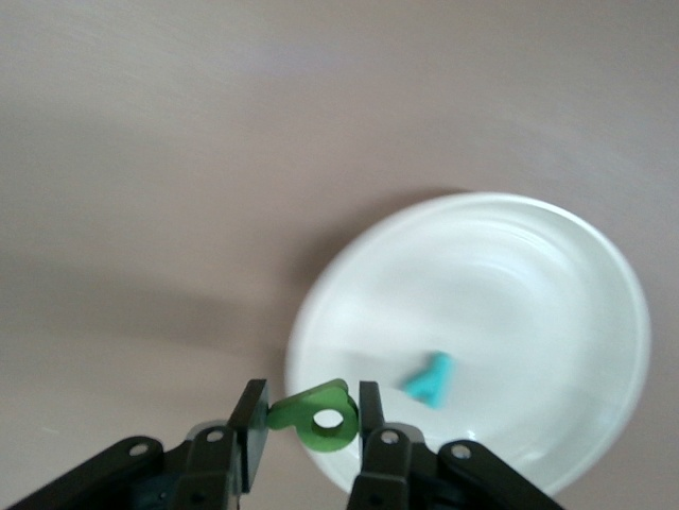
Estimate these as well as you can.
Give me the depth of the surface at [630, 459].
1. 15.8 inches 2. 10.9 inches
2
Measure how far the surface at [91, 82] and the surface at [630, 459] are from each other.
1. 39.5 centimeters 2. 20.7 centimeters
1
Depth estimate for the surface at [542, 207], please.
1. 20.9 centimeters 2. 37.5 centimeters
1
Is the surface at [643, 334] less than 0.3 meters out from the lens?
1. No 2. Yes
2
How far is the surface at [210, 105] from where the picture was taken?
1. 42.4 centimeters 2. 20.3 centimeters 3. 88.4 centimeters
2
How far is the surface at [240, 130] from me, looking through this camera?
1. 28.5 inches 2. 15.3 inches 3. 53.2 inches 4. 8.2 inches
4
